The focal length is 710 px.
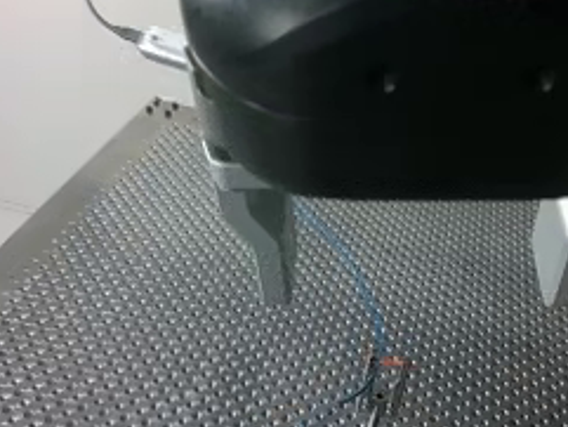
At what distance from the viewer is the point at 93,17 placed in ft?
5.430

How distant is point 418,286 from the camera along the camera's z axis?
0.850 m

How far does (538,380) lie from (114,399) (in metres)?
0.430

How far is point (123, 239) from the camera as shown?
88.5cm

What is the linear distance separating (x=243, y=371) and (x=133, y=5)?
1111 mm

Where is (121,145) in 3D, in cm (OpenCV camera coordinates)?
(-23.1, -9.7, 107.1)

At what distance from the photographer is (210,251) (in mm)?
878

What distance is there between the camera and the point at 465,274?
2.881 feet

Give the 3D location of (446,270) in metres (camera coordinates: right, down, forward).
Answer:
(0.204, 0.071, 0.884)

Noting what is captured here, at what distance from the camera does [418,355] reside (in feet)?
2.477

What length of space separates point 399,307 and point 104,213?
38.6cm

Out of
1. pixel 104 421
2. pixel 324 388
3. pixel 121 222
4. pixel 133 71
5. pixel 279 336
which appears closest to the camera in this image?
pixel 104 421

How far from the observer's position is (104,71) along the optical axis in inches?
67.87

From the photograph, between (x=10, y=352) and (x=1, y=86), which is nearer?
(x=10, y=352)

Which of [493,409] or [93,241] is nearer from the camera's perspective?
[493,409]

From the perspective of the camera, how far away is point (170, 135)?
1.108 meters

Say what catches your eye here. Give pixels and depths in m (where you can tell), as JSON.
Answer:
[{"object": "blue cable", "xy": [361, 296]}, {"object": "clip", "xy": [382, 383], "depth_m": 0.714}]

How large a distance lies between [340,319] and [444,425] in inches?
6.81
